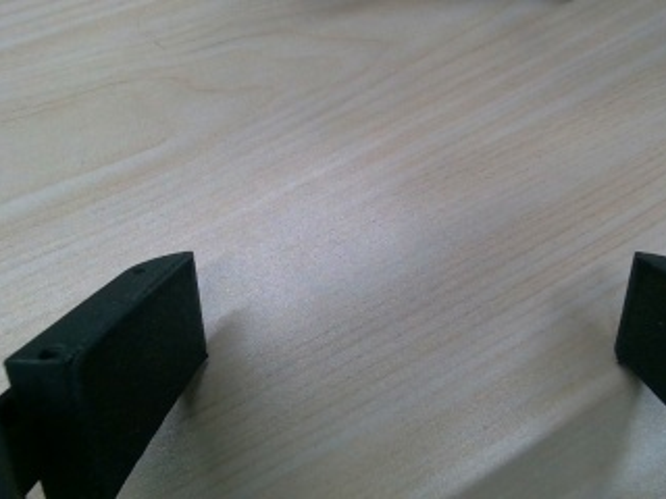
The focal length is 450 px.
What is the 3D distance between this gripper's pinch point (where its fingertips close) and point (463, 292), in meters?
0.035

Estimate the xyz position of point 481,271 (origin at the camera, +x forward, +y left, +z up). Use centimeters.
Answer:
(14.1, -4.8, -0.7)

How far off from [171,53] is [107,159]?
5.5 centimetres

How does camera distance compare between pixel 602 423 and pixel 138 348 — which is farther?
pixel 602 423

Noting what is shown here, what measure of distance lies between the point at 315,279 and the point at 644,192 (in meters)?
0.120

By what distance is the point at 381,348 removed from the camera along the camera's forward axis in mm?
132

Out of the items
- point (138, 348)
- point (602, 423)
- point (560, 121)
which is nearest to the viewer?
point (138, 348)

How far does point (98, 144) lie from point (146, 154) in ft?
0.061

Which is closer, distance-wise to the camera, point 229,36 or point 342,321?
point 342,321

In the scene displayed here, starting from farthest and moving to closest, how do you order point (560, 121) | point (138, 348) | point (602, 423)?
1. point (560, 121)
2. point (602, 423)
3. point (138, 348)

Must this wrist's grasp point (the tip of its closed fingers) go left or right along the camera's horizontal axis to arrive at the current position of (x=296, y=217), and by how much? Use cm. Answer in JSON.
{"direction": "left", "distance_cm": 3.1}

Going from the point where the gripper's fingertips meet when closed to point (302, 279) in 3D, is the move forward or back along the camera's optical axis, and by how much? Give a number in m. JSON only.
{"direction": "forward", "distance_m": 0.031}

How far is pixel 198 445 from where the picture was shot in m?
0.124

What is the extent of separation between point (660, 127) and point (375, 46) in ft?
0.383

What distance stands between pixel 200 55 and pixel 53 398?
6.24 inches

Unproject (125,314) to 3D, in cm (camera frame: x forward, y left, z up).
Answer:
(7.5, 3.3, -1.1)

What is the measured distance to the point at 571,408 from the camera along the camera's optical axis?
12.2cm

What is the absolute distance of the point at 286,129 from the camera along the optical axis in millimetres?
169

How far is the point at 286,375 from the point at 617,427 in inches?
3.71

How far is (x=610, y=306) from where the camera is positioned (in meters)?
0.134

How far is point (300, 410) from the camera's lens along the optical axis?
0.414 feet

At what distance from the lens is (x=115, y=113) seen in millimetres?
176

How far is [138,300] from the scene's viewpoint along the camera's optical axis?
0.079 meters

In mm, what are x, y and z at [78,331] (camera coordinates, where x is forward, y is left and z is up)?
(70, 38, -12)

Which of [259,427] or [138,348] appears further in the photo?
[259,427]

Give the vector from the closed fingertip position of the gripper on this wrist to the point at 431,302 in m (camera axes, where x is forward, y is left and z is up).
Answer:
(0.025, -0.011, -0.009)

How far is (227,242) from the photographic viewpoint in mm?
150
